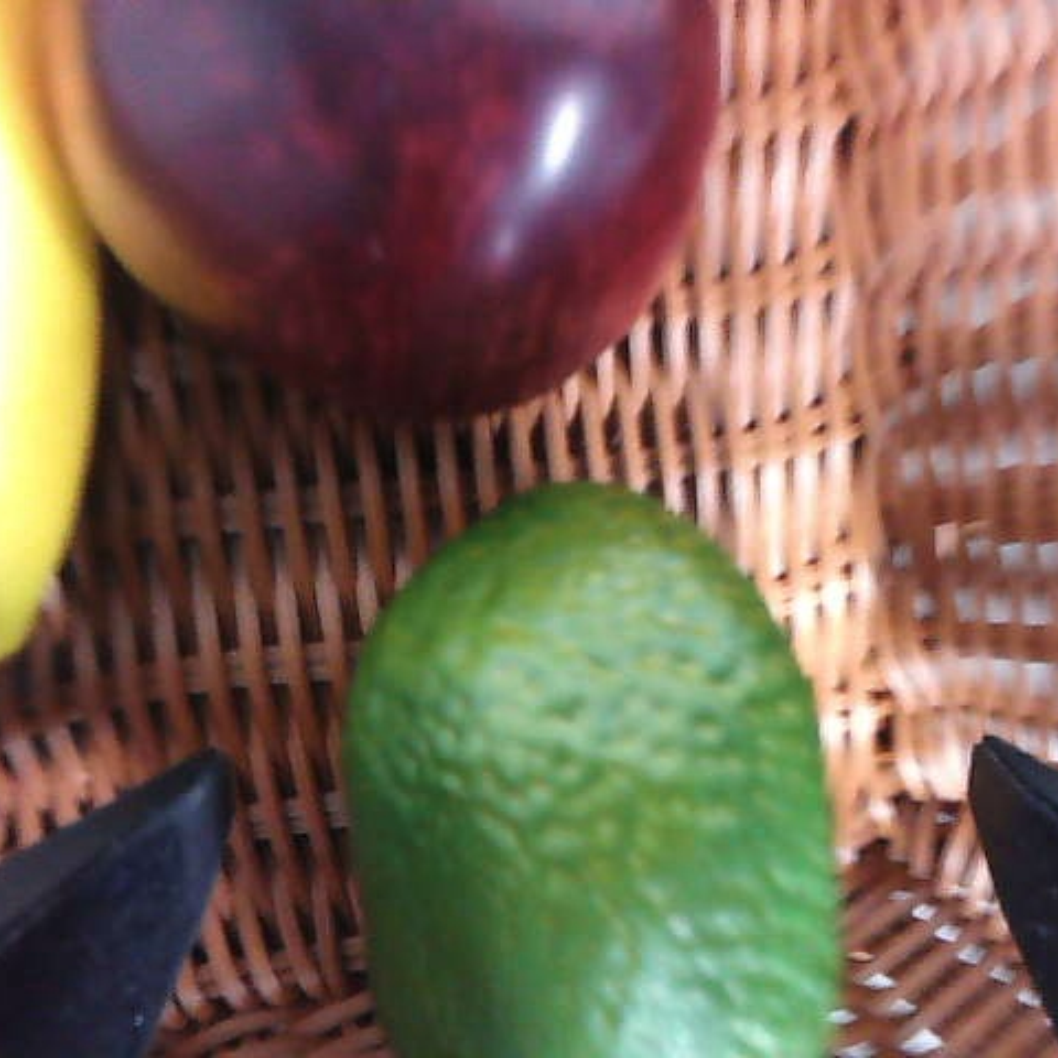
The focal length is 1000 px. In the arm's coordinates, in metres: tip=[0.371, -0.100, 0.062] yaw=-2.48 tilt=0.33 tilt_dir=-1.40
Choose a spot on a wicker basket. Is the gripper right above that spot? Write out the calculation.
Wicker basket: pixel (1030, 397)
Going straight down, the gripper lands at: (613, 769)
Offset right in the image ~ 0.053 m
Offset up in the image ~ 0.046 m
Image right, in the arm's axes = (cos(yaw), sin(yaw)) = (cos(-2.48), sin(-2.48)) = (-0.789, -0.614)
Image up, in the arm's axes = (-sin(yaw), cos(yaw)) = (0.614, -0.789)
Move = offset right * image right + offset up * image up = 0.053 * (-0.789, -0.614) + 0.046 * (0.614, -0.789) = (-0.014, -0.069) m
Target = tip + move = (0.371, -0.100) + (-0.014, -0.069) = (0.357, -0.169) m
Length of the move = sqrt((-0.014)**2 + (-0.069)**2) = 0.070 m
Lined up (within 0.02 m)? 0.070 >= 0.02, so no
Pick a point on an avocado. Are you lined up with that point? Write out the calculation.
Avocado: pixel (589, 818)
Going straight down, the gripper lands at: (613, 769)
Offset right in the image ~ -0.006 m
Offset up in the image ~ 0.004 m
Image right, in the arm's axes = (cos(yaw), sin(yaw)) = (cos(-2.48), sin(-2.48)) = (-0.789, -0.614)
Image up, in the arm's axes = (-sin(yaw), cos(yaw)) = (0.614, -0.789)
Move = offset right * image right + offset up * image up = -0.006 * (-0.789, -0.614) + 0.004 * (0.614, -0.789) = (0.007, 0.001) m
Target = tip + move = (0.371, -0.100) + (0.007, 0.001) = (0.378, -0.099) m
Length of the move = sqrt(0.007**2 + 0.001**2) = 0.007 m
Lined up (within 0.02 m)? 0.007 < 0.02, so yes
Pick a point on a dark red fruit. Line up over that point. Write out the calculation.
Dark red fruit: pixel (393, 179)
Going straight down, the gripper lands at: (613, 769)
Offset right in the image ~ -0.023 m
Offset up in the image ~ 0.063 m
Image right, in the arm's axes = (cos(yaw), sin(yaw)) = (cos(-2.48), sin(-2.48)) = (-0.789, -0.614)
Image up, in the arm's axes = (-sin(yaw), cos(yaw)) = (0.614, -0.789)
Move = offset right * image right + offset up * image up = -0.023 * (-0.789, -0.614) + 0.063 * (0.614, -0.789) = (0.057, -0.036) m
Target = tip + move = (0.371, -0.100) + (0.057, -0.036) = (0.428, -0.136) m
Length of the move = sqrt(0.057**2 + (-0.036)**2) = 0.067 m
Already lined up (within 0.02 m)? 0.067 >= 0.02, so no
